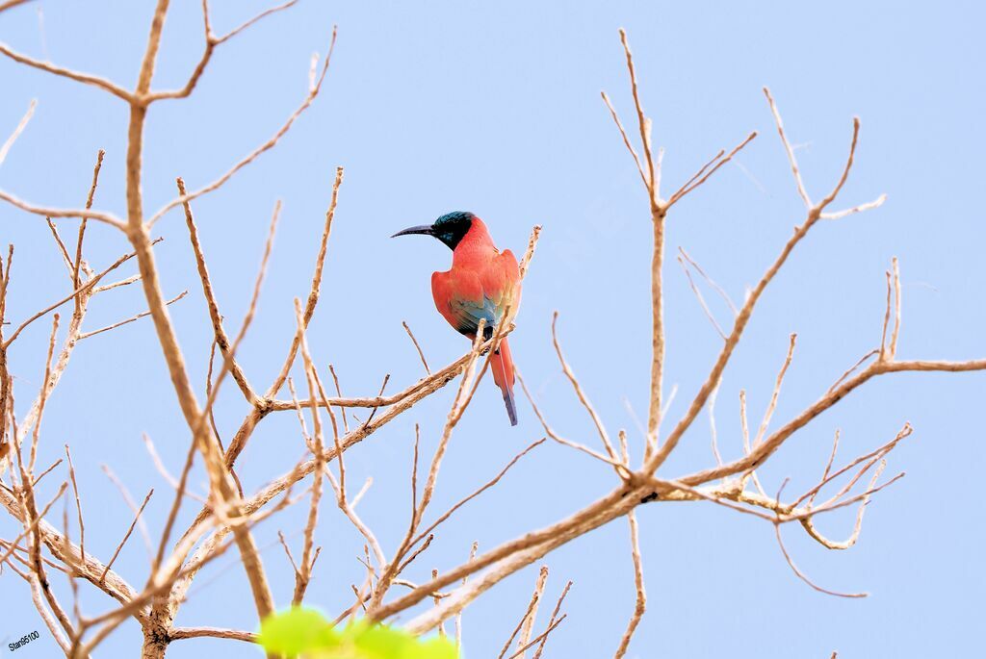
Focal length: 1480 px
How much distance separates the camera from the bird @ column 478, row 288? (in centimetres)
~152.8 cm
